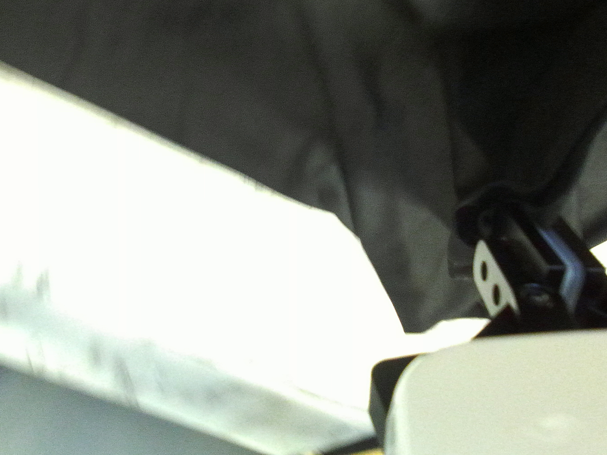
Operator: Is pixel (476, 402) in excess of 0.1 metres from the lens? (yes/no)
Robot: No
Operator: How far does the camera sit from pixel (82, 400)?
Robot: Approx. 0.530 metres
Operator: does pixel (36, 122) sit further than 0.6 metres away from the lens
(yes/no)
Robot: No
